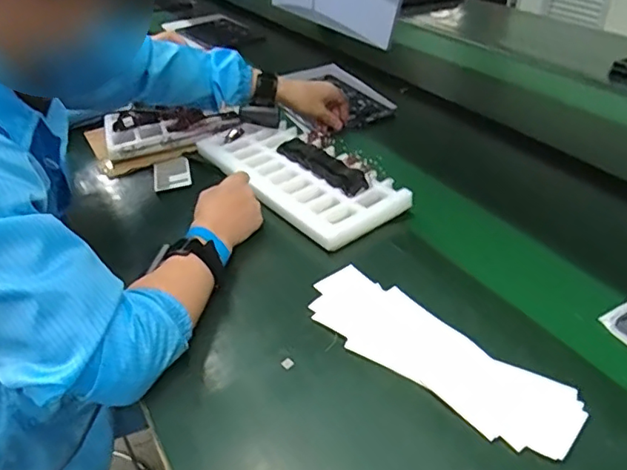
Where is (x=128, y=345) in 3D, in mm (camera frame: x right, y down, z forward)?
(-172, 103, 513)

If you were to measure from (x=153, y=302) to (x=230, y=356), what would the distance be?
0.335 feet

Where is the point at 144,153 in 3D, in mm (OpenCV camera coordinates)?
(-290, -141, 947)

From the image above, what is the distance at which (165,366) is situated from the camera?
1.799 ft

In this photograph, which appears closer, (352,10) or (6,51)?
(6,51)

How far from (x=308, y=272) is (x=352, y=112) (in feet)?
1.654

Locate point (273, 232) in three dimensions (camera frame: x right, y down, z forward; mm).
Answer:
(-56, -4, 758)

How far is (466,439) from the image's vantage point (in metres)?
0.487

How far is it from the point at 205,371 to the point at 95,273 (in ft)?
0.500

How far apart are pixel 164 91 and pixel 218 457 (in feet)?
2.044

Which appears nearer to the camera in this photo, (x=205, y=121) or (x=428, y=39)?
(x=205, y=121)

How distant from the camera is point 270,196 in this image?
2.558 feet

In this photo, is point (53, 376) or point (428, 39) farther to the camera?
point (428, 39)

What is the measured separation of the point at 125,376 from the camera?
51.5 centimetres

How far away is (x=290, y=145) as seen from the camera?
0.872m

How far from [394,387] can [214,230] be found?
0.952 feet

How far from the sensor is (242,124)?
96.1cm

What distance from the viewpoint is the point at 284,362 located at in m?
0.572

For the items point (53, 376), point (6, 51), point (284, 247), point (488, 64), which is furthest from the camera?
point (488, 64)

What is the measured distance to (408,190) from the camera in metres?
0.773

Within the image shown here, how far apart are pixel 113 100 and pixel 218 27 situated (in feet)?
2.889

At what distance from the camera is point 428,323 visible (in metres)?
0.600

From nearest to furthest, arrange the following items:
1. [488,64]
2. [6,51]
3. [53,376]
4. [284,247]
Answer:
[53,376], [6,51], [284,247], [488,64]
